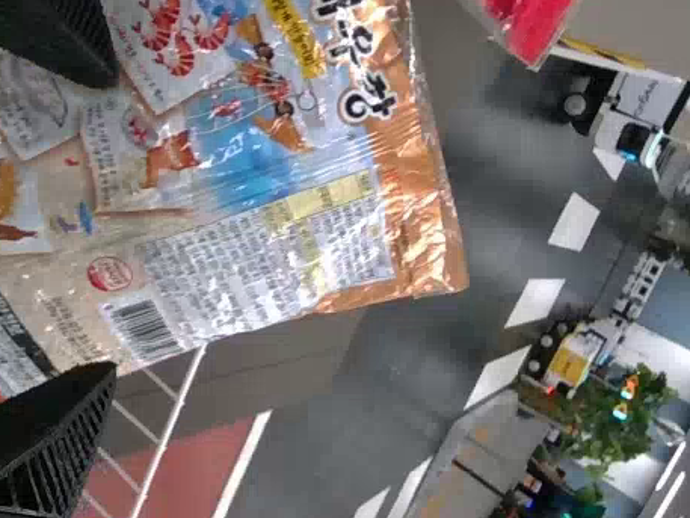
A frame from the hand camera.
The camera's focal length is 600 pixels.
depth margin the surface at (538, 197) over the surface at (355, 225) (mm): 4545
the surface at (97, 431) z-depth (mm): 159
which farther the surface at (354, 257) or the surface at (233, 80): surface at (354, 257)
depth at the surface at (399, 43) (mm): 199
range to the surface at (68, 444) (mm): 144
